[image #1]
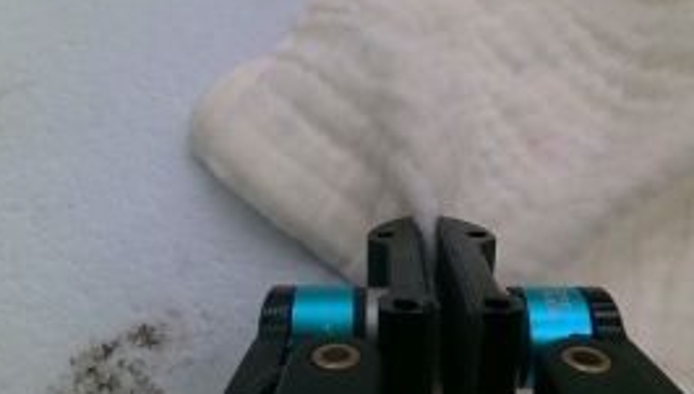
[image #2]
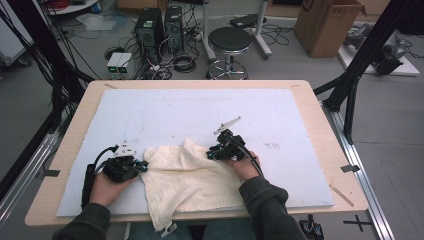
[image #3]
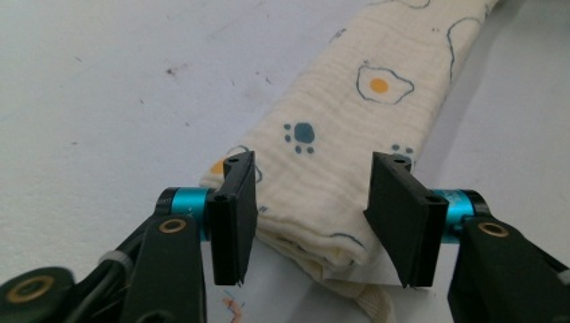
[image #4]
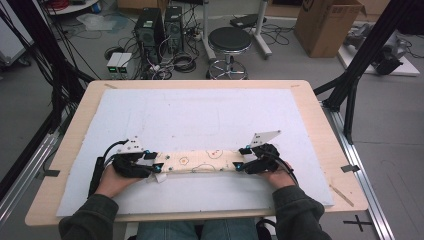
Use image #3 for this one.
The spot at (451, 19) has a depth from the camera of 19.0cm.
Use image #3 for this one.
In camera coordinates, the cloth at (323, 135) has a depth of 12.4cm.
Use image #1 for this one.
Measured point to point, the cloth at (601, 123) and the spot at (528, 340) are 7.6cm apart.
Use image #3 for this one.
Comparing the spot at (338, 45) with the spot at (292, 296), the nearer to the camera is the spot at (292, 296).
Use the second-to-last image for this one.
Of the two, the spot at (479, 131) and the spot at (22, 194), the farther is the spot at (479, 131).
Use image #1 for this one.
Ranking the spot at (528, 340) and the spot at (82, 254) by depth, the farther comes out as the spot at (82, 254).
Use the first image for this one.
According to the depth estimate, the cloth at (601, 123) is 13.3cm from the camera.
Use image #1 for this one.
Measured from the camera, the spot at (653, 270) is 10.6cm away.
